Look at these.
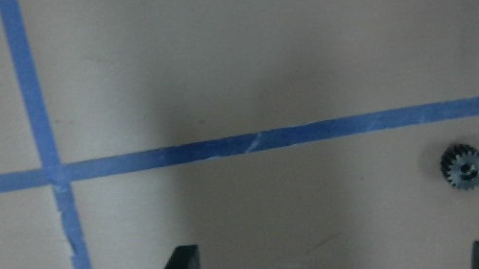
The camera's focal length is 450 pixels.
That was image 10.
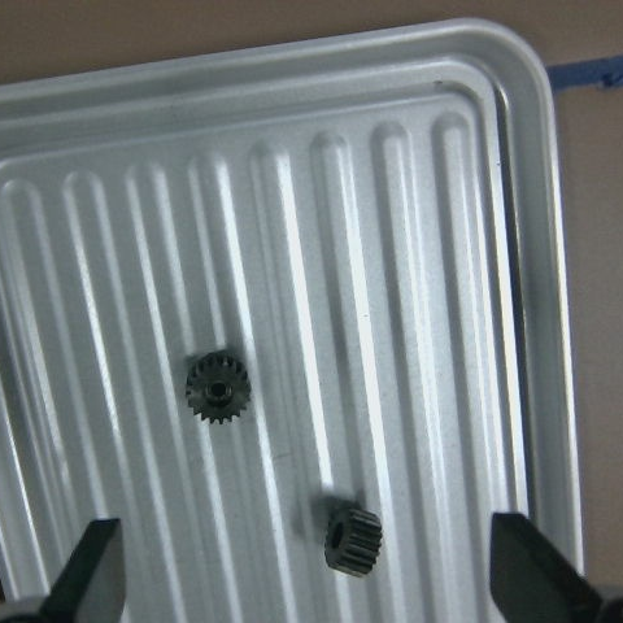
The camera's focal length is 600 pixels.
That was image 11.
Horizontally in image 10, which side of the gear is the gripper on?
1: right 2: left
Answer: 2
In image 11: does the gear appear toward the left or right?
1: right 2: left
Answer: 2
